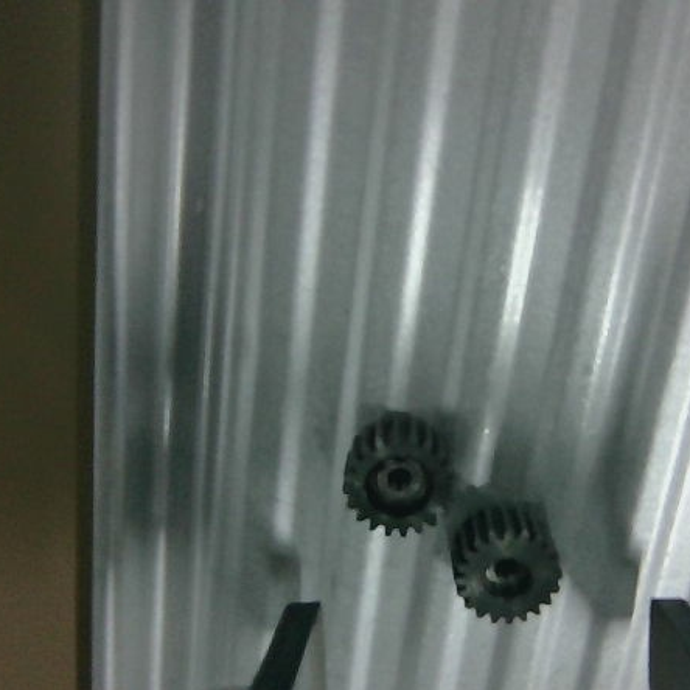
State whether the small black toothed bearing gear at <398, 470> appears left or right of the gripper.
Looks like left.

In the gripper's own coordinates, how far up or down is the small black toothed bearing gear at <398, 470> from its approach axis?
That's 41 mm up, gripper frame.

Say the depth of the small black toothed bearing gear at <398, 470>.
That's 139 mm.

